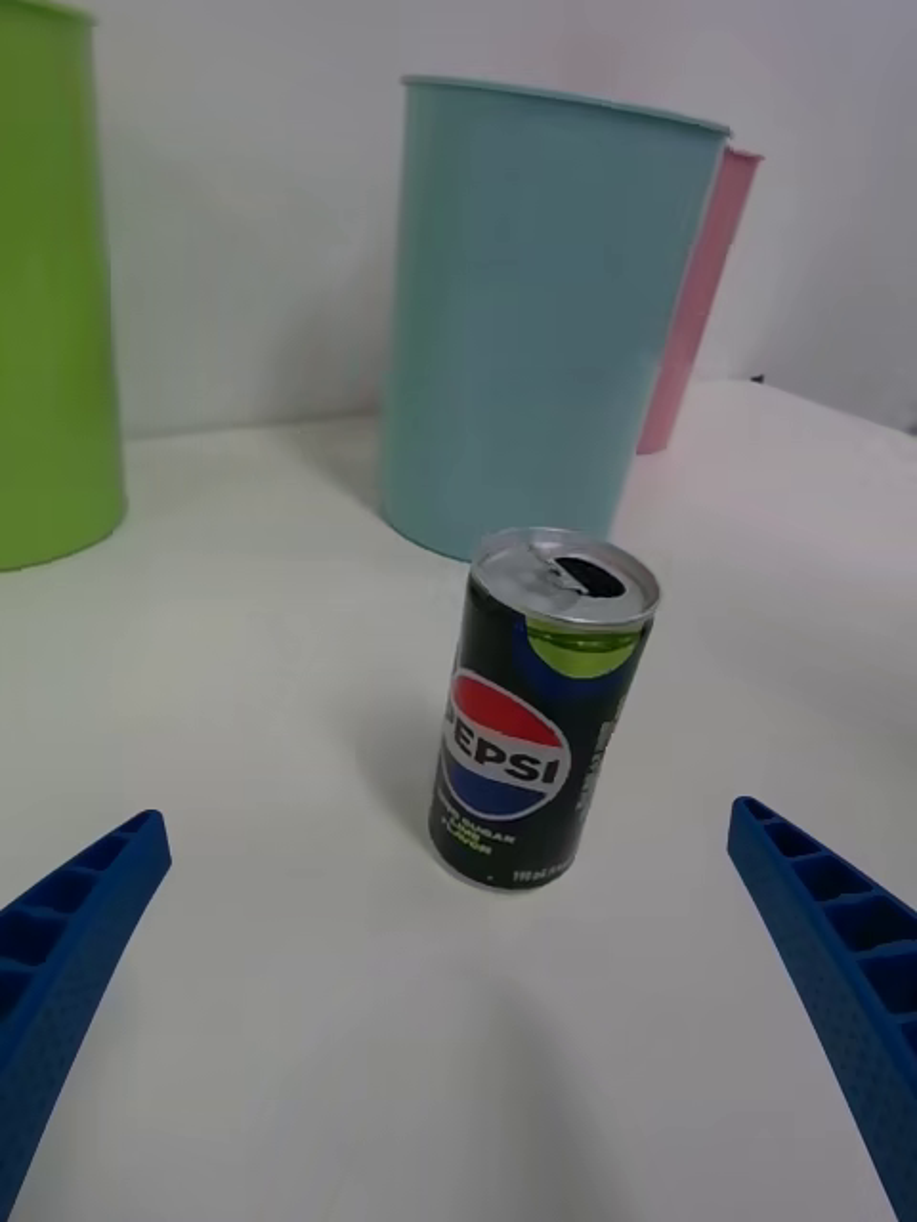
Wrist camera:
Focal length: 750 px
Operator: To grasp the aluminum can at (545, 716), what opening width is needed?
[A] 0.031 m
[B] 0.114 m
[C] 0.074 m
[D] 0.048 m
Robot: D
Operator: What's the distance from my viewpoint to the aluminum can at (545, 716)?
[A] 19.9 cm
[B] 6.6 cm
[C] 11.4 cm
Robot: A
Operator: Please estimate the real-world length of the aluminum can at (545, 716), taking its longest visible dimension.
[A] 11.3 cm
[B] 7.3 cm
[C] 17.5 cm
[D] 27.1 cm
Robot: A
